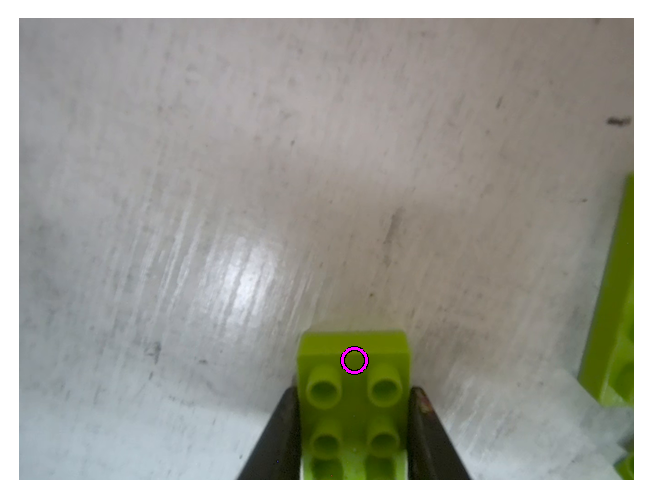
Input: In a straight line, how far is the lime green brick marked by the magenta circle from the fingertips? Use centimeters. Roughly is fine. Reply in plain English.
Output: The lime green brick marked by the magenta circle is 2 cm away.
